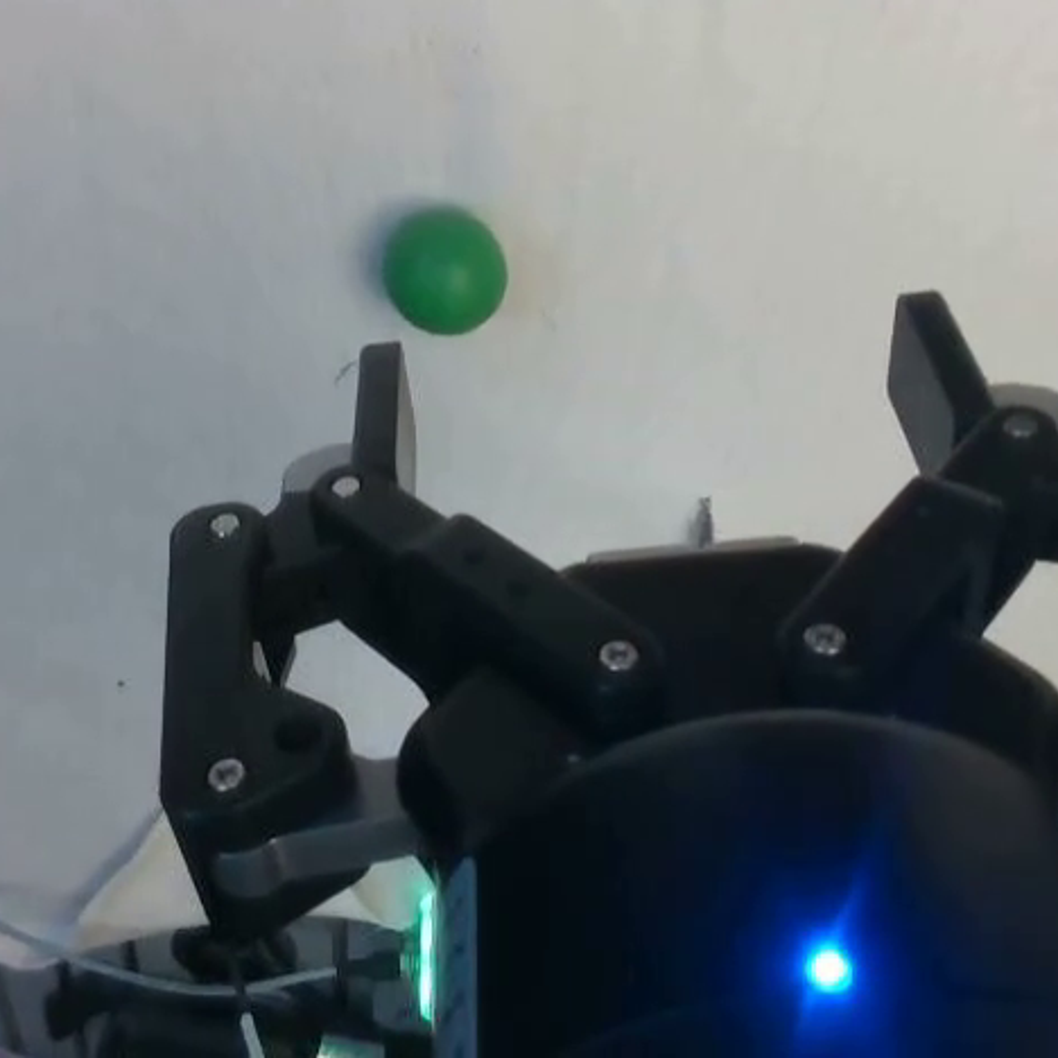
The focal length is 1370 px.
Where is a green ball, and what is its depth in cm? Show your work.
Location: (444, 270)
Edges: (444, 209), (444, 333)
Apparent size = 333 - 209 = 124 px
Physical size: about 4.1 cm
Depth = focal length * physical size / apparent size = 1370 * 4.1 / 124 = 45.3 cm
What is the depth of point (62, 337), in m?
0.524
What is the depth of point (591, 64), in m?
0.452
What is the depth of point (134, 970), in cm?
80.4
